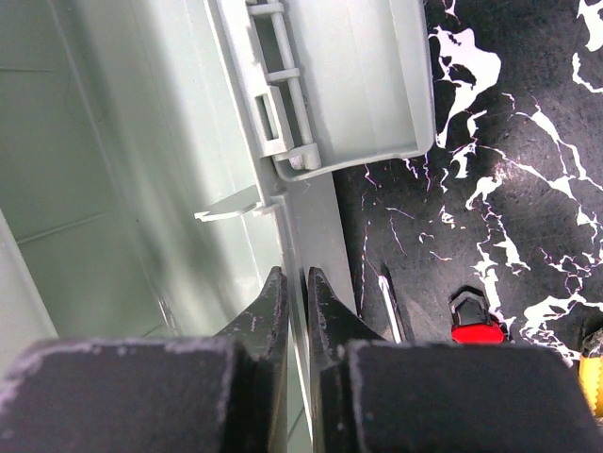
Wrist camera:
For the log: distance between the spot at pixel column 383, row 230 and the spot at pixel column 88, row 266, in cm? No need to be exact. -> 20
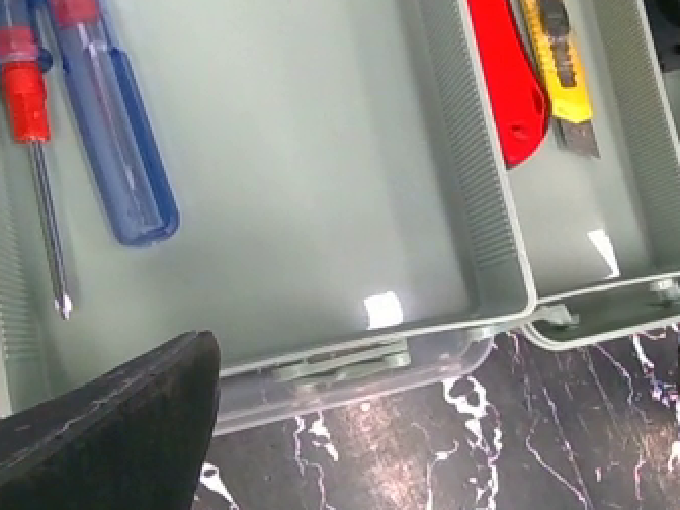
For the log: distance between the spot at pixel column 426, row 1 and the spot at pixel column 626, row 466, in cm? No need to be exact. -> 35
